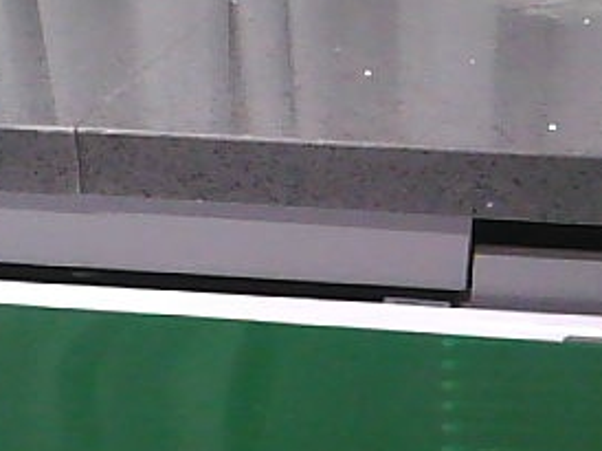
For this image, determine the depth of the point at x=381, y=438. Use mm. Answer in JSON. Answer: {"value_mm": 358}
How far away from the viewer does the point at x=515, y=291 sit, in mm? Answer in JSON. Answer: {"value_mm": 622}
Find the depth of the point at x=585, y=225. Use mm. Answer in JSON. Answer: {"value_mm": 605}
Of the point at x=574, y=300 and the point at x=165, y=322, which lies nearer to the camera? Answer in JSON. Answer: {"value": "point at x=165, y=322"}
